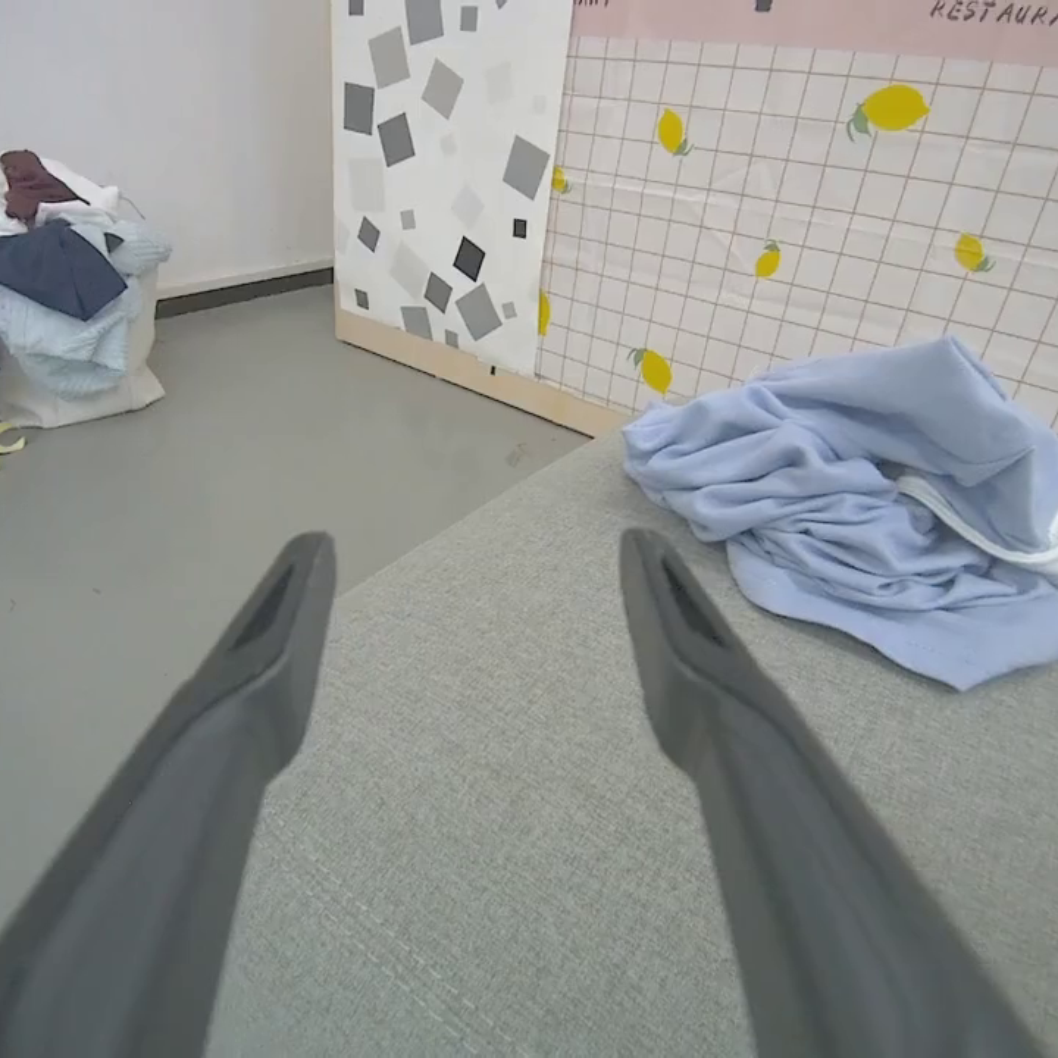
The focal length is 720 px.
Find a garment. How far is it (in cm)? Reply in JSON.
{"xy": [808, 465], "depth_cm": 31.0}
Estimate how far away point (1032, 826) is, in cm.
23.0
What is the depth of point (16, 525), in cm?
103.5
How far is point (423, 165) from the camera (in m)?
1.29
